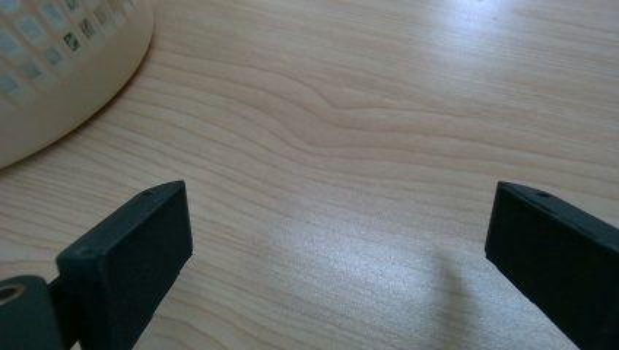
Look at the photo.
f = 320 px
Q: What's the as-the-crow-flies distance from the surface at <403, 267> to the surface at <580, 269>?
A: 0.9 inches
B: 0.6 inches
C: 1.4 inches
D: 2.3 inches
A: D
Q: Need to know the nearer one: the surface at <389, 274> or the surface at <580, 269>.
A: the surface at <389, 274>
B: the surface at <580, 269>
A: B
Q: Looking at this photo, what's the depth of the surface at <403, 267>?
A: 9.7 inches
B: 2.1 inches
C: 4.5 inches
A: C
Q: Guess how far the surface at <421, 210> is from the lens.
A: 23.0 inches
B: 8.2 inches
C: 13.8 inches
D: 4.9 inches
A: D
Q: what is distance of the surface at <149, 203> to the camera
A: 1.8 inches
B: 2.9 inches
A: B
